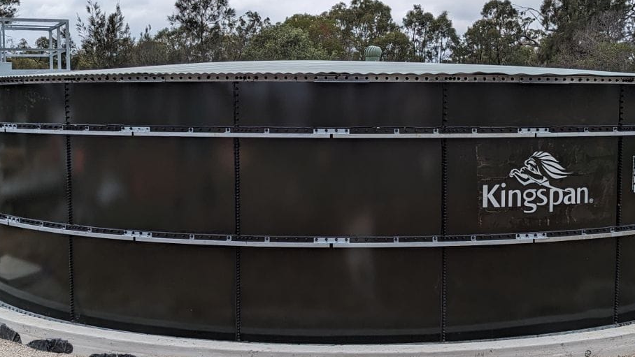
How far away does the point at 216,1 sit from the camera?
48.1 meters

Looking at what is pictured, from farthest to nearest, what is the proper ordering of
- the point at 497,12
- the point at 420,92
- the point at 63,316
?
the point at 497,12
the point at 63,316
the point at 420,92

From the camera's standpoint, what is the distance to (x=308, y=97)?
27.2 ft

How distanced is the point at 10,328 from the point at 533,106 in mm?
7118

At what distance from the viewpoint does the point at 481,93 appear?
8.34 metres

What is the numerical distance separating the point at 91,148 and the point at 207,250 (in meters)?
2.01

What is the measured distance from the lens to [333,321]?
8.51m

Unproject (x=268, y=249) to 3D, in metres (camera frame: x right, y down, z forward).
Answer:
(-0.55, 0.81, 8.55)

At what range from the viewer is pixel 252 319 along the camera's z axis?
869 centimetres

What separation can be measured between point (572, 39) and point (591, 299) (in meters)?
41.2

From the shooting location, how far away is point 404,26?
215ft

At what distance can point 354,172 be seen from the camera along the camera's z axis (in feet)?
27.3

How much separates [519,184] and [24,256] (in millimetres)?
6643

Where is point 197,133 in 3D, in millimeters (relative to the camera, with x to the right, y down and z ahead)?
(-1375, -526, 8635)

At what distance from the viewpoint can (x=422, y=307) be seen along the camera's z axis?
8.49m

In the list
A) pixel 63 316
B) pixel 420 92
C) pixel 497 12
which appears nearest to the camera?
pixel 420 92

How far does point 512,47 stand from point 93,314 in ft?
169

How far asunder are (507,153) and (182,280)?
13.5 feet

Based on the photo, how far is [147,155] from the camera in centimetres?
895

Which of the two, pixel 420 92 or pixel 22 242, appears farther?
pixel 22 242

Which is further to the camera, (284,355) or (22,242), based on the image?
(22,242)

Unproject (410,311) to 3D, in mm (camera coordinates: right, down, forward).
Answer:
(1080, 1543, 8499)

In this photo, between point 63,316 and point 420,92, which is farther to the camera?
point 63,316
